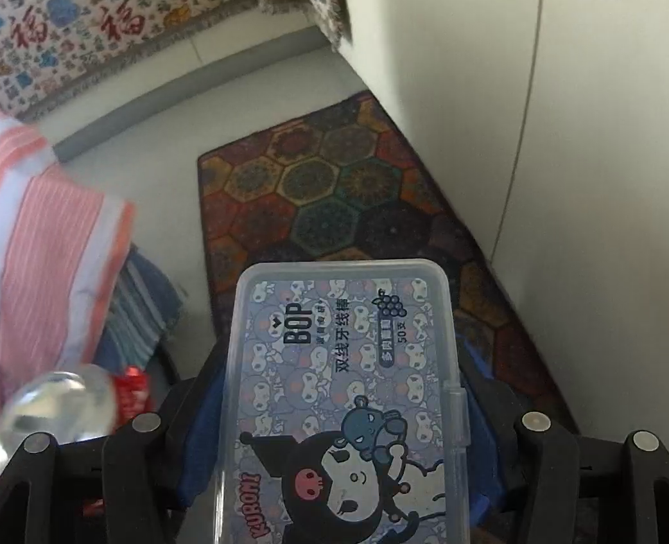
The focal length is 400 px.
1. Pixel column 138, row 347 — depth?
about 486 mm
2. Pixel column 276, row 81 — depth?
about 966 mm
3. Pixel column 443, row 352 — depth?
about 104 mm
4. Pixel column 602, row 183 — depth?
about 250 mm
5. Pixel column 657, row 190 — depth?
about 195 mm
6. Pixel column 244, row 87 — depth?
about 986 mm
